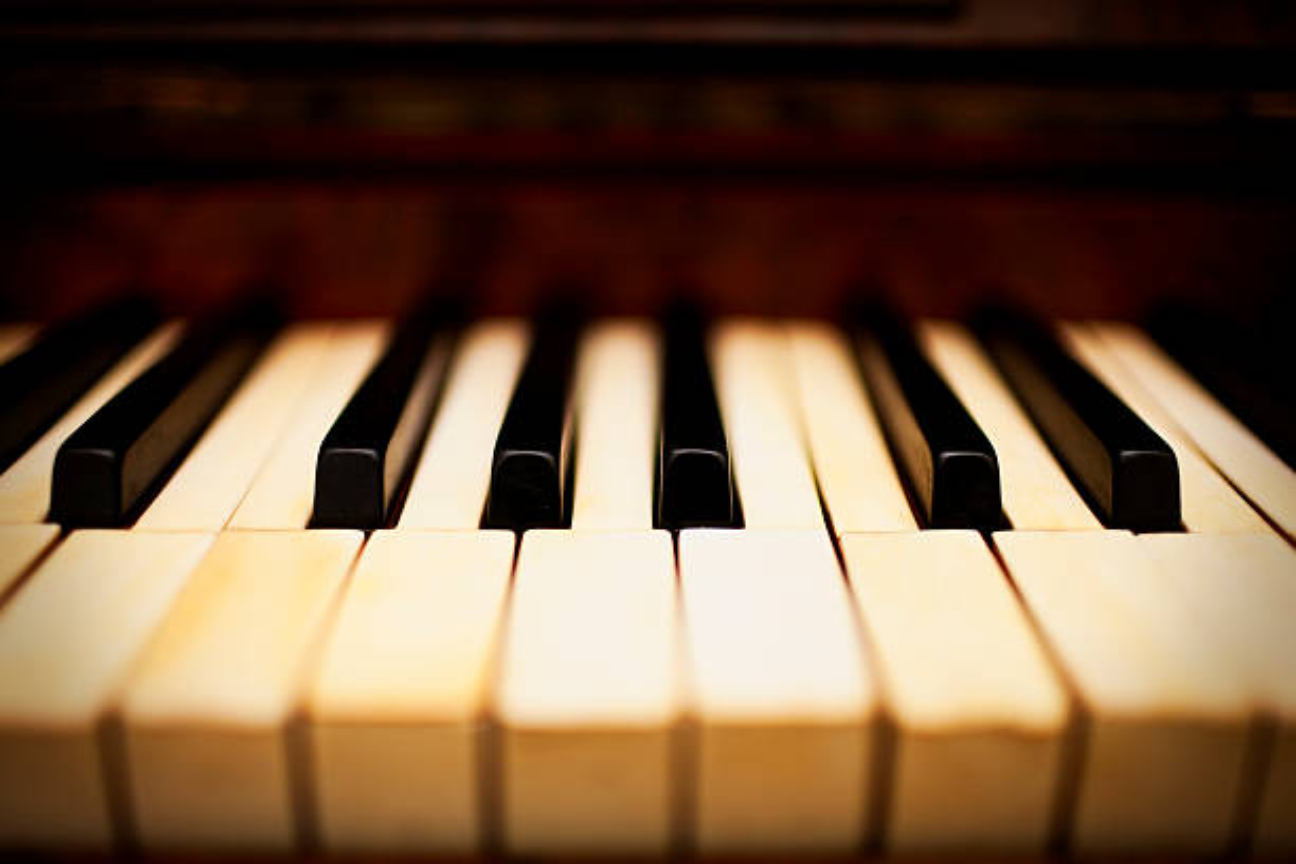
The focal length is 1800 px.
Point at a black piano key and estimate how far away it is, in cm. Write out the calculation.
Position in the image: (155, 422)
Edge pixels: (58, 522), (267, 306)
Size in pixels = √((267 − 58)² + (522 − 306)²) = 301 px
Physical size ≈ 4.9 cm
Distance from the camera = focal length × physical size / size in pixels = 1800 × 4.9 / 301 = 29.3 cm
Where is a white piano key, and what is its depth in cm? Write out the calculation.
Position in the image: (589, 693)
Edge pixels: (581, 850), (598, 532)
Size in pixels = √((598 − 581)² + (850 − 532)²) = 318 px
Physical size ≈ 4.1 cm
Distance from the camera = focal length × physical size / size in pixels = 1800 × 4.1 / 318 = 23.2 cm
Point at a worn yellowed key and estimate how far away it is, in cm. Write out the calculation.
Position in the image: (407, 693)
Edge pixels: (378, 850), (441, 532)
Size in pixels = √((441 − 378)² + (850 − 532)²) = 324 px
Physical size ≈ 4.2 cm
Distance from the camera = focal length × physical size / size in pixels = 1800 × 4.2 / 324 = 23.3 cm
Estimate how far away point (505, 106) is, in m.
0.33
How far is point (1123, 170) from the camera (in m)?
0.35
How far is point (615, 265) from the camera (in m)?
0.36
